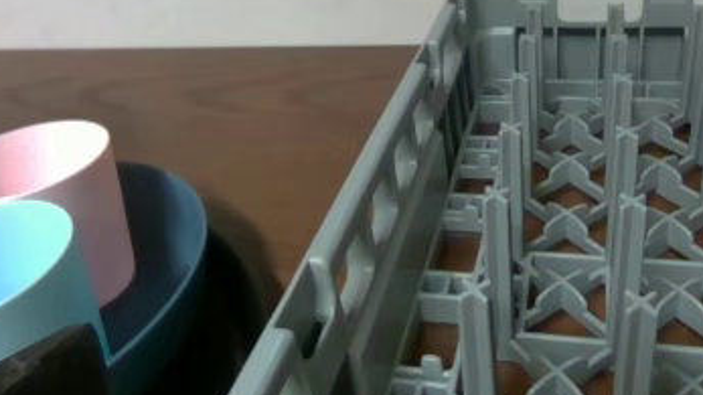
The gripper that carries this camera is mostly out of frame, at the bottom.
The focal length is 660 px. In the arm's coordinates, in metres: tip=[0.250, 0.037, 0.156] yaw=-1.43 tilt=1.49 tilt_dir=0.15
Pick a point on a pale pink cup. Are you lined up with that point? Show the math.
Pale pink cup: pixel (47, 161)
Spot straight below the gripper: below the picture
Gap right in the picture ≈ -0.208 m
Gap up in the picture ≈ 0.207 m
Picture right, in the arm's axes = (cos(yaw), sin(yaw)) = (cos(-1.43), sin(-1.43)) = (0.140, -0.990)
Picture up, in the arm's axes = (-sin(yaw), cos(yaw)) = (0.990, 0.140)
Move = gap right × picture right + gap up × picture up = -0.208 × (0.140, -0.990) + 0.207 × (0.990, 0.140) = (0.176, 0.235) m
Goal = tip + move = (0.250, 0.037) + (0.176, 0.235) = (0.426, 0.272) m
Length of the move = √(0.176² + 0.235²) = 0.294 m
Lined up (within 0.02 m)? 0.294 ≥ 0.02, so no
